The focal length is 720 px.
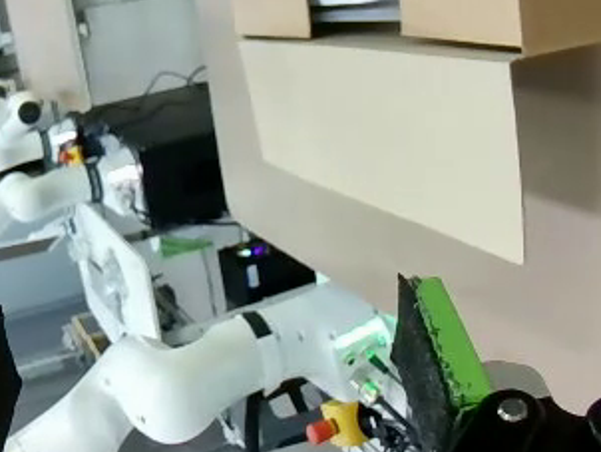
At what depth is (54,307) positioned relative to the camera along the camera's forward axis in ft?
16.84

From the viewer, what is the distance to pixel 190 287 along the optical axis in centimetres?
361.9

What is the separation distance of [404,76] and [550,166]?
13.6 cm

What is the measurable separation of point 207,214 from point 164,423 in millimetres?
1248

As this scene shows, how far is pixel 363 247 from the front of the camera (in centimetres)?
77.7

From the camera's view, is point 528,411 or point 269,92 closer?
point 528,411

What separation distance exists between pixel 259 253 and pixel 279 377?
1329 mm

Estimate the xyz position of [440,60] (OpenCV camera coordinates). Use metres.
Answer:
(0.087, -0.097, 0.425)

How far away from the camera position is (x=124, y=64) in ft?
12.96

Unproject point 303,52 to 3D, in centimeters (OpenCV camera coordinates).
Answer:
(0.4, -13.6, 56.1)

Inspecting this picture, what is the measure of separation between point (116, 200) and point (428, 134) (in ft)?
5.55

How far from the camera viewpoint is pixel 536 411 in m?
0.10

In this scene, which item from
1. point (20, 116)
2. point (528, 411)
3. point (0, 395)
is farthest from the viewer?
point (20, 116)

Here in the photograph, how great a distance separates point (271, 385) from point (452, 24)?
0.67 m

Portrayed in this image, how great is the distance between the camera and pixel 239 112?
962 mm

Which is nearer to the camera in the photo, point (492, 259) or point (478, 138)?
point (478, 138)

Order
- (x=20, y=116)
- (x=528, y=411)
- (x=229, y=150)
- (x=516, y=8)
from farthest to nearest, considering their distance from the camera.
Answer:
(x=20, y=116), (x=229, y=150), (x=516, y=8), (x=528, y=411)

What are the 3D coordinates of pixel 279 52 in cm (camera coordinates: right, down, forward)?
(-1.6, -14.5, 59.5)

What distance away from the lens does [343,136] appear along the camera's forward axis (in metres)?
0.55

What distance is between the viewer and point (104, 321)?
2.50m

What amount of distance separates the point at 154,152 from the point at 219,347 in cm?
110.5

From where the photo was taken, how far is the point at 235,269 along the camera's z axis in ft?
7.39

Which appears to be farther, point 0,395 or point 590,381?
point 590,381
